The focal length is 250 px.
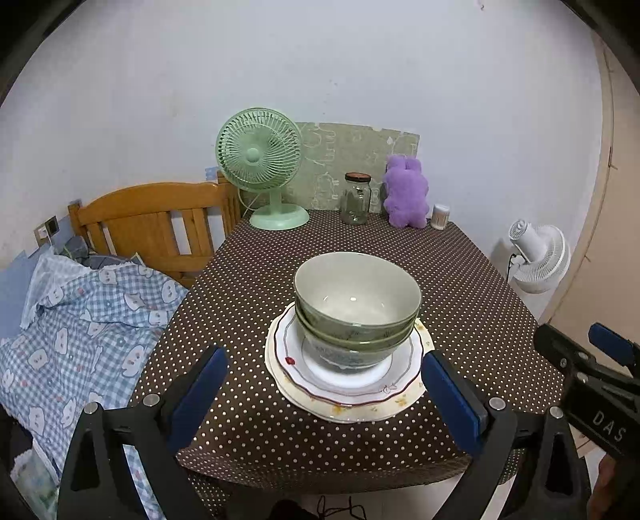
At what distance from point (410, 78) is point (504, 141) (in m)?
0.40

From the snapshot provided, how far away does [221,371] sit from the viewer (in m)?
0.10

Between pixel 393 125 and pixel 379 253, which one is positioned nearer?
pixel 379 253

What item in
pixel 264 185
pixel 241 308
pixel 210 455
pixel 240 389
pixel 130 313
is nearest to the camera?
pixel 210 455

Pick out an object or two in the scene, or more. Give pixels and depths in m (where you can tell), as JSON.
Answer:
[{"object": "purple plush toy", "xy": [405, 191], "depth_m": 0.637}, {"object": "glass jar", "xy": [355, 200]}, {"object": "green fan", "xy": [260, 169], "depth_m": 0.502}, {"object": "small white container", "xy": [441, 215], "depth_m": 0.666}, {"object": "brown dotted table", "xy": [459, 288], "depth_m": 0.450}, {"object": "wooden chair", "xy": [151, 224], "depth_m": 0.761}]

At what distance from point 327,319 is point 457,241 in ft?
2.01

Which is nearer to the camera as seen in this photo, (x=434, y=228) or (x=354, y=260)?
(x=354, y=260)

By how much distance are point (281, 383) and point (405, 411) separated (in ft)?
0.49

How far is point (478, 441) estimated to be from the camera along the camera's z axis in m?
0.05

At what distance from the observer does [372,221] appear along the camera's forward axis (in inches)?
27.79

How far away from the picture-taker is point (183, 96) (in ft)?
1.72

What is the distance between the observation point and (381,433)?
0.747 ft

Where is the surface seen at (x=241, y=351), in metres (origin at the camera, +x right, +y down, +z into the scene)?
(-0.112, 0.100, 0.316)

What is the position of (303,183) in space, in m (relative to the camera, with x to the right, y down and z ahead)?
(-0.060, -0.297, 0.729)

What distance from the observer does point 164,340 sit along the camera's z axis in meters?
0.31

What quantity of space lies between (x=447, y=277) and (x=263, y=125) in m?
0.51

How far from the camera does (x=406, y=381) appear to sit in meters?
0.23

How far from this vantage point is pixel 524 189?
67.5 centimetres
